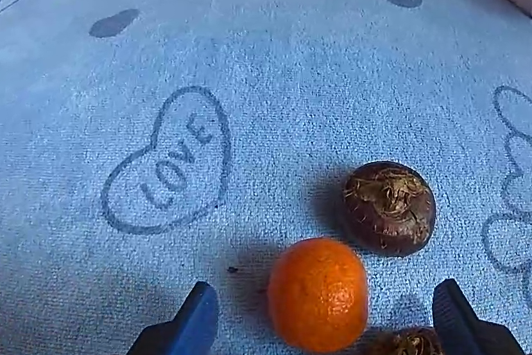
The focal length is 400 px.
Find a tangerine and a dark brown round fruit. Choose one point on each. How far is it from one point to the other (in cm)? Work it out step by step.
Tangerine: at (316, 292), depth ≈ 11.8 cm
Dark brown round fruit: at (387, 202), depth ≈ 15.2 cm
Difference across the image ≈ 3.7 cm
Depth difference = 15.2 - 11.8 = 3.4 cm
Total distance = √(difference across the image² + depth difference²) = √(3.7² + 3.4²) = 5.0 cm
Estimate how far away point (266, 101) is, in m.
0.199
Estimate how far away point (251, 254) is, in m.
0.155
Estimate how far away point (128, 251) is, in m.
0.146
